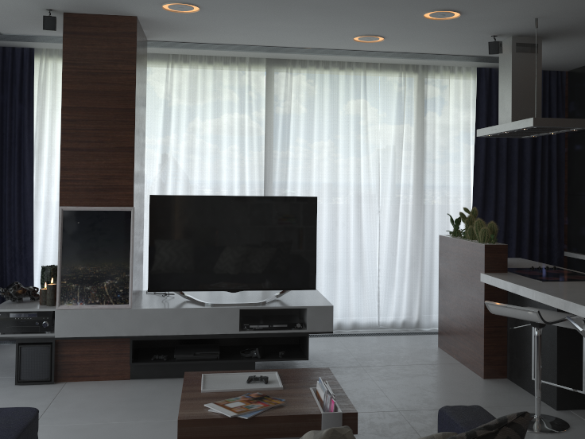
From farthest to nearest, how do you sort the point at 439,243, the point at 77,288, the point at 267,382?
the point at 439,243
the point at 77,288
the point at 267,382

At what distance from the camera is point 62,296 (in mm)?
4942

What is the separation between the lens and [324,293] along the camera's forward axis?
265 inches

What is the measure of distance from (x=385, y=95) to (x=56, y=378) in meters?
3.78

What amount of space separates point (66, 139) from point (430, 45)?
296 cm

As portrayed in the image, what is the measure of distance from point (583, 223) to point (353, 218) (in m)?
2.17

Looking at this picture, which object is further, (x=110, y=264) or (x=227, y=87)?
(x=227, y=87)

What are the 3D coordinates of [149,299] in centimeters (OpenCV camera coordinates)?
(-107, 59, 539)

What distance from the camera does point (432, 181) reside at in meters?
6.75

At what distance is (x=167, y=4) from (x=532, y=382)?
3476mm

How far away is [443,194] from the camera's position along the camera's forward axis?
6757mm

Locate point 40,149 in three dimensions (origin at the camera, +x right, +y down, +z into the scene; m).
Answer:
(-2.23, -0.63, 6.32)

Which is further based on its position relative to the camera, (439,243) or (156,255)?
(439,243)

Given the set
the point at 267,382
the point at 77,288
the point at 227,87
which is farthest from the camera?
the point at 227,87

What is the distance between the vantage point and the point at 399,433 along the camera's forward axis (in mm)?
3952

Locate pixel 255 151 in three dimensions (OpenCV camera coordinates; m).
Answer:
(-0.35, -0.64, 6.60)

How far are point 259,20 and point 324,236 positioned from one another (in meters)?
2.41

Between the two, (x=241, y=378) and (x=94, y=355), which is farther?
(x=94, y=355)

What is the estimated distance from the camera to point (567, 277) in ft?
15.5

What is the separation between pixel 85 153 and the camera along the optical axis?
4.95 meters

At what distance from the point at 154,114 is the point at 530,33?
3358 millimetres

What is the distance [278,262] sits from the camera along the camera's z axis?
5.29 metres

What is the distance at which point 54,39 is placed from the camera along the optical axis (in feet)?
19.0
